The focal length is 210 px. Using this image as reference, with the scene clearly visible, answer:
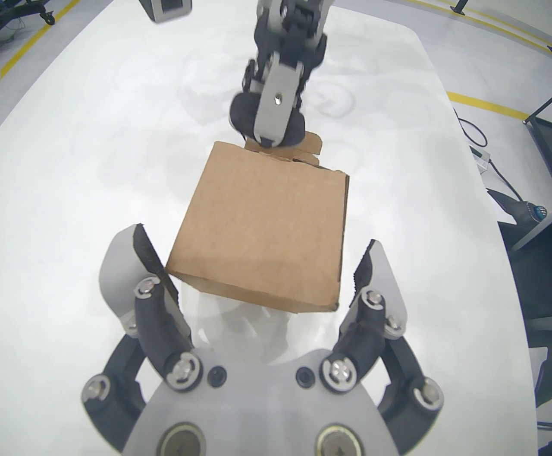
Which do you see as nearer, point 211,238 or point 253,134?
point 211,238

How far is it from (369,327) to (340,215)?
56 millimetres

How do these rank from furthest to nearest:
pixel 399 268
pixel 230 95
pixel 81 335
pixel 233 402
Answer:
pixel 230 95
pixel 399 268
pixel 81 335
pixel 233 402

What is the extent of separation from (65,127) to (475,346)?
459 millimetres

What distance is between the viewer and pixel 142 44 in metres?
0.275

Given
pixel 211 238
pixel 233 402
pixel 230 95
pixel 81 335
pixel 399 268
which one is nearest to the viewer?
pixel 233 402

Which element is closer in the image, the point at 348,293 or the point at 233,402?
the point at 233,402

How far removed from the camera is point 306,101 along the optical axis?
0.855 feet

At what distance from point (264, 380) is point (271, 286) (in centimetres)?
3.9

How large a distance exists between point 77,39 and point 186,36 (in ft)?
0.554

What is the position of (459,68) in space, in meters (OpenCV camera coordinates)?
(1.478, -1.229, 1.394)

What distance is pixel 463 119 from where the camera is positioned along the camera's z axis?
1.159 meters

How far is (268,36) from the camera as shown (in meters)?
0.125

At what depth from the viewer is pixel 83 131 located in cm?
21.0

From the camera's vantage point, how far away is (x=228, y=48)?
0.941 ft

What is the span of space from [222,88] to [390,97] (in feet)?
0.778

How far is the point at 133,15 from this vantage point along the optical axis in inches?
12.05

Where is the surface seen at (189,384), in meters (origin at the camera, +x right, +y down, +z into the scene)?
(-0.019, 0.039, 0.052)

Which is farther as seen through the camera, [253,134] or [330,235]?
[253,134]

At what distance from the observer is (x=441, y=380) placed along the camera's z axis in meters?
0.151

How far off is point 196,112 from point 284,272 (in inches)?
8.90

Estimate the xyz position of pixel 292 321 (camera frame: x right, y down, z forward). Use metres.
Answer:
(0.022, 0.069, 0.159)

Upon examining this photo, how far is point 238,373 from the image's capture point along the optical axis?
56mm
